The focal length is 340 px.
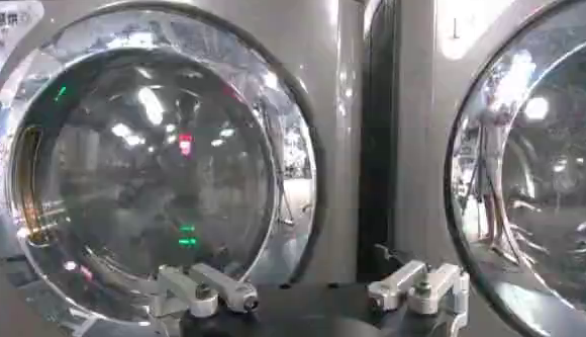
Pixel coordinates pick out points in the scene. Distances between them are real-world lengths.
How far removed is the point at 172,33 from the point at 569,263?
72.6 centimetres

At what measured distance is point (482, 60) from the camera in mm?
517

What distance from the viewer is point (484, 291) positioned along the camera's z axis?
1.692 ft

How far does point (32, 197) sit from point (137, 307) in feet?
0.851

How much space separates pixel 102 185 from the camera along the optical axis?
22.61 inches

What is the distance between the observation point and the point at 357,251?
58.3 centimetres

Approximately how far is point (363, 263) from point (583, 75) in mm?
464

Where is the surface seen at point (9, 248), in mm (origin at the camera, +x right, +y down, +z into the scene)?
(-466, 131, 534)

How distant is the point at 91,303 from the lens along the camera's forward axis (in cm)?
53.2

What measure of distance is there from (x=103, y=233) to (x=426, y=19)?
647 millimetres

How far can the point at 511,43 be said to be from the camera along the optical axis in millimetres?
513

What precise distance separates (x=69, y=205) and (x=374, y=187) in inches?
21.41

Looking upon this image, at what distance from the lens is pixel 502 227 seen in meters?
0.519

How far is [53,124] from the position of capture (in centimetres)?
55.7

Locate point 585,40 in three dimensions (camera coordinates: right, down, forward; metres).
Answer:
(0.444, -0.193, 0.514)

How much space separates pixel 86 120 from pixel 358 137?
467 millimetres

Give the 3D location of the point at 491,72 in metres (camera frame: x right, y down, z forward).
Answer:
(0.305, -0.147, 0.518)

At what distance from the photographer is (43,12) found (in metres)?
0.544
